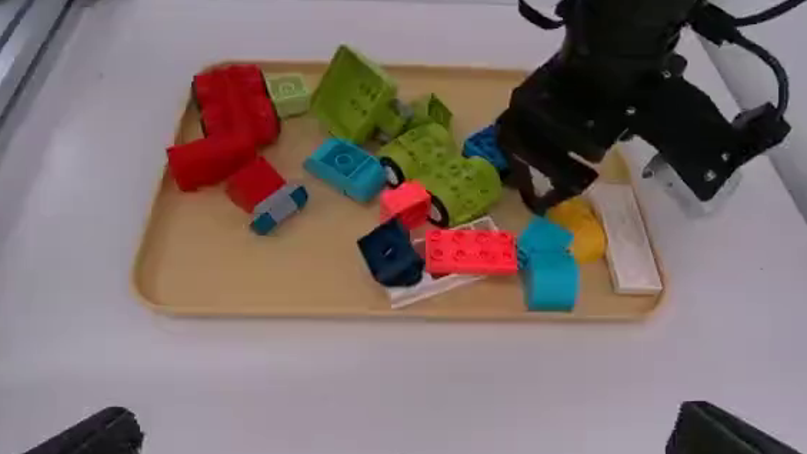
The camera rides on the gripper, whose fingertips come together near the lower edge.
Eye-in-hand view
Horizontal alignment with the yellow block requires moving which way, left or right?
Right.
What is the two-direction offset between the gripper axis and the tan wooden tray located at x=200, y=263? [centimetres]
Left: 14.8 centimeters / down: 12.3 centimeters.
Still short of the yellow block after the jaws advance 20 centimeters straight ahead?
Yes.
